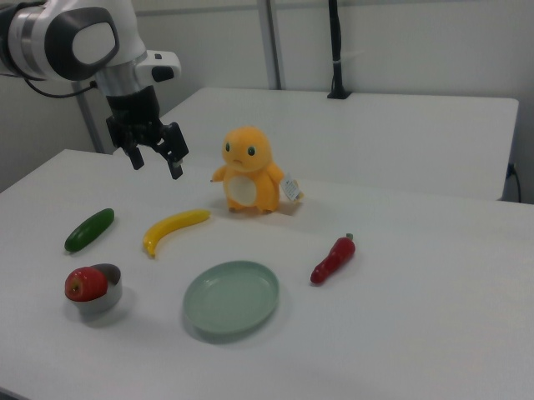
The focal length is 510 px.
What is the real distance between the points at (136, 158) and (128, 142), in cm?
5.0
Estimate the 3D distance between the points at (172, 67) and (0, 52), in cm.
23.2
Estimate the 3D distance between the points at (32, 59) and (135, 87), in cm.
15.3
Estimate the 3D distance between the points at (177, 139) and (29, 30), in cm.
26.5
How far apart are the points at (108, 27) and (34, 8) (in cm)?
9.7
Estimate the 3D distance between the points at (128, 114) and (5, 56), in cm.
18.6
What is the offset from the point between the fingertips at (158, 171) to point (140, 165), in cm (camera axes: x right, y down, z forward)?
-3.6, -1.2, 2.0
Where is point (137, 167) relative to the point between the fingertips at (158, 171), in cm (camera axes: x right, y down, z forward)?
-4.1, -0.7, 1.4
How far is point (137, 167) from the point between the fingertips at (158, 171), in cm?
4.4
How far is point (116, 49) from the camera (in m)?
0.707
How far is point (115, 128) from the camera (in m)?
0.870
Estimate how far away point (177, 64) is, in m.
0.774
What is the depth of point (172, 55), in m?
0.796
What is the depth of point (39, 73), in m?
0.674
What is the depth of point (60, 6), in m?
0.646
